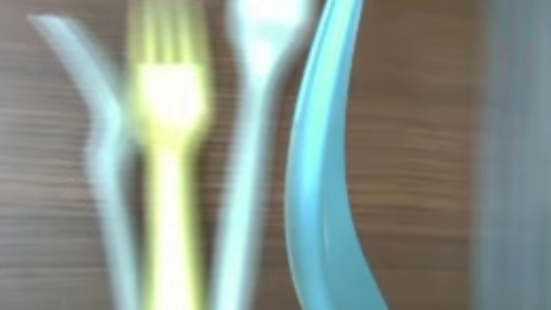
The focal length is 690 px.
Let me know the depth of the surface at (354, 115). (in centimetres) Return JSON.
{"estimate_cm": 26.6}

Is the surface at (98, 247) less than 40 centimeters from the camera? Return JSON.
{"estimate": true}

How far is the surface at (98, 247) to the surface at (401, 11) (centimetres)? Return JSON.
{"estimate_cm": 14.4}

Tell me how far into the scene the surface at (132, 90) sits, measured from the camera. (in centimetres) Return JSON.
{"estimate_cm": 26.8}

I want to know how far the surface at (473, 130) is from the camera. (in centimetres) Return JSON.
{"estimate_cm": 26.5}

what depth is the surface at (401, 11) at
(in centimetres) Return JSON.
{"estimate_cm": 26.9}

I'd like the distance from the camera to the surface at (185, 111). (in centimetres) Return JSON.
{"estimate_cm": 26.3}

